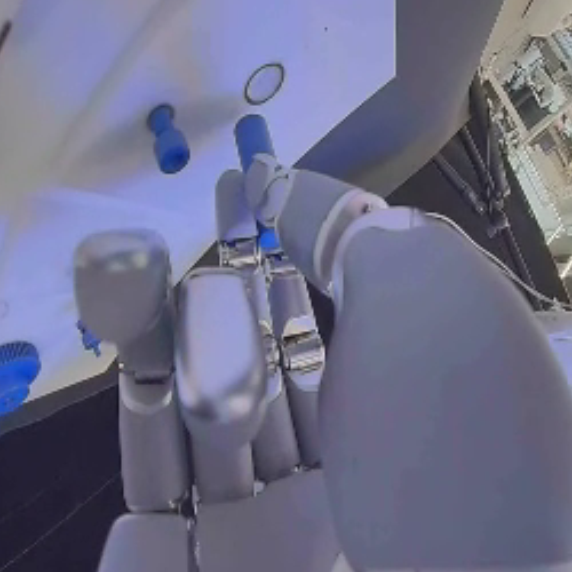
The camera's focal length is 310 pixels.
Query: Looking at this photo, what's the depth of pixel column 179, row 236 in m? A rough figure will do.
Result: Roughly 0.22m.
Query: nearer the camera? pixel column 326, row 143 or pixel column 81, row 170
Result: Pixel column 81, row 170, by the look of it.
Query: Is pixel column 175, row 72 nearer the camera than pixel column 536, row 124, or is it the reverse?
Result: Closer: pixel column 175, row 72
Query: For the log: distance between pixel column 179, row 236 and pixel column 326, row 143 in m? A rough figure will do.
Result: That's roughly 0.13m.
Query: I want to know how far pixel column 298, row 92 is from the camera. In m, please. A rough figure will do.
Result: Its depth is about 0.17m.
